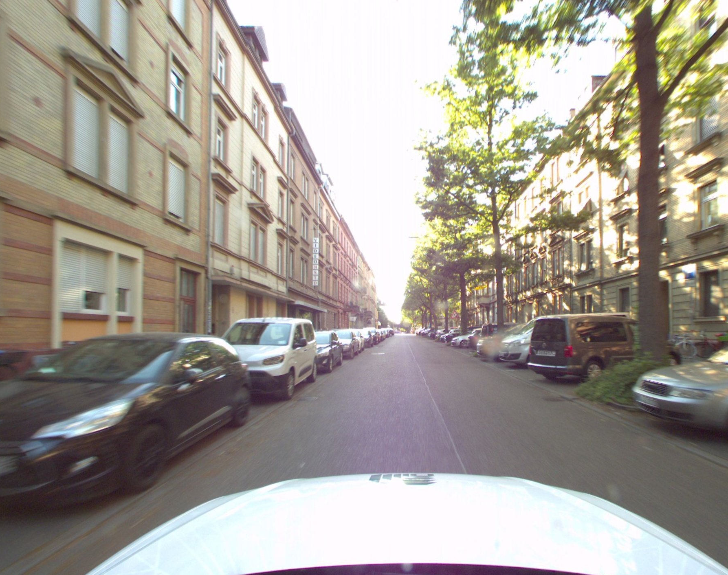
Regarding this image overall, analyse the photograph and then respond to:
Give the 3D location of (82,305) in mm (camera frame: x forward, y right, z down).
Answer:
(10521, -6970, 489)

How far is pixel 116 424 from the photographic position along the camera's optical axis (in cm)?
353

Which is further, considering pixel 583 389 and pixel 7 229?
pixel 7 229

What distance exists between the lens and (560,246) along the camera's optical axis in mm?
28938

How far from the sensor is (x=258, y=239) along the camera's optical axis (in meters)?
22.3

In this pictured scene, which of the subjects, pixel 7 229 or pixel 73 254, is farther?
pixel 73 254

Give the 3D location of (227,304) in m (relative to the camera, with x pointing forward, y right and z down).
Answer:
(18.78, -6.19, 0.86)

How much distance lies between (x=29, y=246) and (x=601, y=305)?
2524cm

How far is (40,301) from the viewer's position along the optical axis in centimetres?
922

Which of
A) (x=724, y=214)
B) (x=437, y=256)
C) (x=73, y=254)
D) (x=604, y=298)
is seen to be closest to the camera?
(x=73, y=254)

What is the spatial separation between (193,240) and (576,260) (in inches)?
922

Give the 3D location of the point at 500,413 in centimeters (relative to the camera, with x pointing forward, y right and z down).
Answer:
(666, 244, 221)

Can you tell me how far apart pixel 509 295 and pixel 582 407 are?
37725 mm

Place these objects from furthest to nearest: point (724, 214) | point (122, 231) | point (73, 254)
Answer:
point (724, 214) → point (122, 231) → point (73, 254)

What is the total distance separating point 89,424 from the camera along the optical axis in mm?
3590

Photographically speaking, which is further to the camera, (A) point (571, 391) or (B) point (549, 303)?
(B) point (549, 303)

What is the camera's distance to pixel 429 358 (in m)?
18.8

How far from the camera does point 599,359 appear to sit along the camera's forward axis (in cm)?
1004

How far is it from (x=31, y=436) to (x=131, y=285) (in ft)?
32.8

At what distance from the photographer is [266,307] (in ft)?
77.7

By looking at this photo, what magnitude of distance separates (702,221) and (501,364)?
9.93m

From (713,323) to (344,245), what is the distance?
44.6 meters

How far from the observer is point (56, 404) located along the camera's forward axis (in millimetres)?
3564
